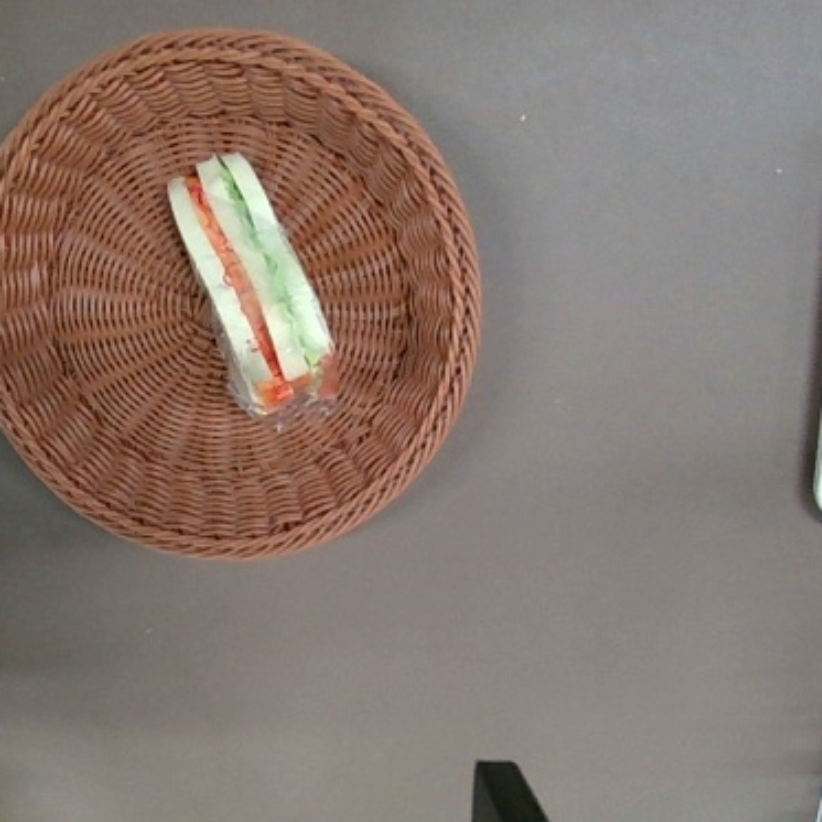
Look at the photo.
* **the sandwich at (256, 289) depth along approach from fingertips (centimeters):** 29.1
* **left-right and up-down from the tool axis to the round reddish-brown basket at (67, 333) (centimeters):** left 12.5 and up 9.3
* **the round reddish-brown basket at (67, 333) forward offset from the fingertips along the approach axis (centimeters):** 38.5
